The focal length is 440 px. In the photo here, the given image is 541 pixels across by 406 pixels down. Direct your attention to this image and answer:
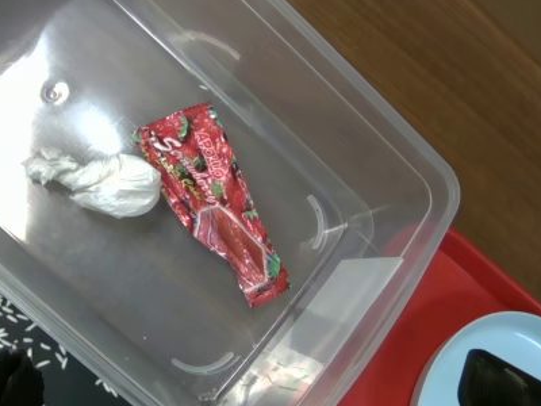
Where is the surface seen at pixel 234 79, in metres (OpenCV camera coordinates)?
(-0.025, -0.086, 0.309)

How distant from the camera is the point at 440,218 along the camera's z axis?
0.748 feet

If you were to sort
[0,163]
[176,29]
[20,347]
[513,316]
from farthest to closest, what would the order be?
1. [513,316]
2. [176,29]
3. [0,163]
4. [20,347]

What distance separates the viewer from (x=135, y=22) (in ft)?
1.01

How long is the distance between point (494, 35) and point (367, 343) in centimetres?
35.8

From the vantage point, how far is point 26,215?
25.7 centimetres

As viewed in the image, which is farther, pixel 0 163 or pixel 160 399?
pixel 0 163

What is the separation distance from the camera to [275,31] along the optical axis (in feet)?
0.79

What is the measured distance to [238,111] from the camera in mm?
314

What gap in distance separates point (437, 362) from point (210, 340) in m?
0.16

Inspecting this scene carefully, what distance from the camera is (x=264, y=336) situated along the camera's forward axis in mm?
284

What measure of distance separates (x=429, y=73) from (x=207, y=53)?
0.20 meters

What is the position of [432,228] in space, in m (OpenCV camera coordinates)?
(0.082, 0.013, 0.227)

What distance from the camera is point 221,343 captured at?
0.28m

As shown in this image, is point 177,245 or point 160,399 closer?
point 160,399

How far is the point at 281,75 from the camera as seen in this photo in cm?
26.6

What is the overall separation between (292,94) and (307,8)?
0.423 feet

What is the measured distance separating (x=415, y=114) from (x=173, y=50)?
0.20 meters

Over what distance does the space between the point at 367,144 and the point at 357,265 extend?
0.07m

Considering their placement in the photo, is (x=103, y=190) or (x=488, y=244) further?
(x=488, y=244)

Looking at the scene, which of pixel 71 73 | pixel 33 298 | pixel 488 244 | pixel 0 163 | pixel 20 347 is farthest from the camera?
pixel 488 244

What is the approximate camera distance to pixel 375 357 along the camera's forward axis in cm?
30.8

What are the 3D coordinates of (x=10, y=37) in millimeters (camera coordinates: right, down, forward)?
(-169, -108, 280)
